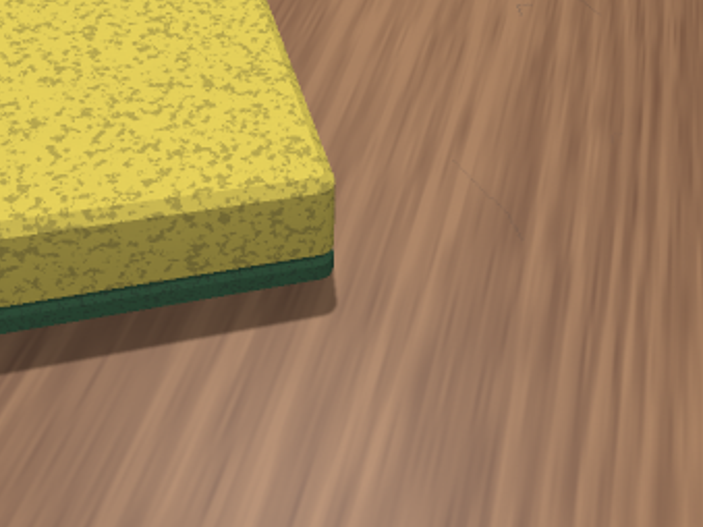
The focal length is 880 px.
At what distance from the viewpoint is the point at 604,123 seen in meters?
0.215

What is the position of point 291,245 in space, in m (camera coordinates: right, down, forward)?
(-0.011, -0.003, 0.166)

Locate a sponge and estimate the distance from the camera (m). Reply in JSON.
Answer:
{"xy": [38, 164], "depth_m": 0.157}

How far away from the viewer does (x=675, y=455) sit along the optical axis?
0.490 feet

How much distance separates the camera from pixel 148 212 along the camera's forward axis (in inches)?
5.99

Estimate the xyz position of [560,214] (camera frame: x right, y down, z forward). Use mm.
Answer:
(46, -11, 191)

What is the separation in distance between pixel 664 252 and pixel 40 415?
5.01 inches

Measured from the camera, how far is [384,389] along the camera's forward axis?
0.518ft

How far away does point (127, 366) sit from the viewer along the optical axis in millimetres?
160

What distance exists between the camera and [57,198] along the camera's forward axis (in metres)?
0.152

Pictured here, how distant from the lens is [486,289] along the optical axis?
0.175m

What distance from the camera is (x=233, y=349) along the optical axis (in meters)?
0.163
